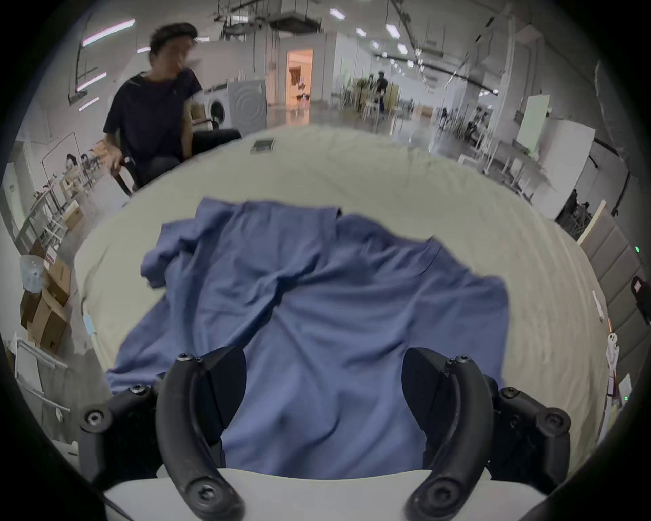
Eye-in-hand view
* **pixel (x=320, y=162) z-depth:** 46.1 centimeters.
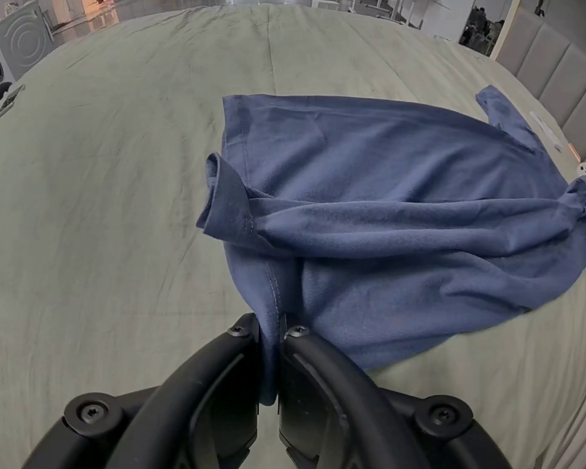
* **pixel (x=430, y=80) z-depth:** 35.3 centimeters.
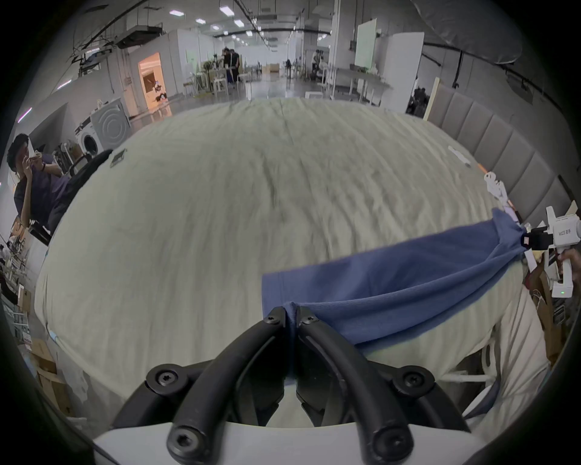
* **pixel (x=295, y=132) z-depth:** 41.4 centimeters.
